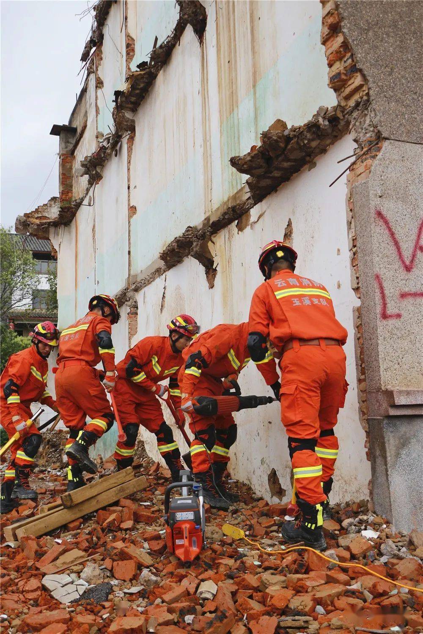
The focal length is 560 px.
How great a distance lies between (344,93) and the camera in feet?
14.5

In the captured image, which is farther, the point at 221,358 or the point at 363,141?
the point at 221,358

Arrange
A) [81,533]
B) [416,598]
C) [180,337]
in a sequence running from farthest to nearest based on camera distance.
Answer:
1. [180,337]
2. [81,533]
3. [416,598]

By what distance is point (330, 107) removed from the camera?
14.9 ft

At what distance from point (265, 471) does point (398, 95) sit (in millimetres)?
3537

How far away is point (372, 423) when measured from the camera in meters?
4.04

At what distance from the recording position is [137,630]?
2785mm

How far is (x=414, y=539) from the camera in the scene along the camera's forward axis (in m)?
3.67

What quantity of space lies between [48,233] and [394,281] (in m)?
13.6

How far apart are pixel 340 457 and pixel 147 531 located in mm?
1658

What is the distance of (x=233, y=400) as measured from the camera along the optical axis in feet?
16.5

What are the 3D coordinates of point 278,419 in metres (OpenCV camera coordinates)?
(0.63, 0.96, 5.24)

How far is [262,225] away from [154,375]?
1.97 m

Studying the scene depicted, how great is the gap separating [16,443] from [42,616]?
11.0ft

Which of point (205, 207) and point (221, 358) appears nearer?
point (221, 358)

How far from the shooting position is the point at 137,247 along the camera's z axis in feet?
31.9

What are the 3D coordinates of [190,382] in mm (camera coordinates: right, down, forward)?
(-182, 573, 4871)

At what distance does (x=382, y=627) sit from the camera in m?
2.73

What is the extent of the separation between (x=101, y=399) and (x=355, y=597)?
337 centimetres

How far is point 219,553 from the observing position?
12.5ft

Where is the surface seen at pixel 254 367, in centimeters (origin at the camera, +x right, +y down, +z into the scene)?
(44, 52, 580)

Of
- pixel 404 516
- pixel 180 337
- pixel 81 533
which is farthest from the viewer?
pixel 180 337

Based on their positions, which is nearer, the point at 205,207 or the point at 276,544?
the point at 276,544
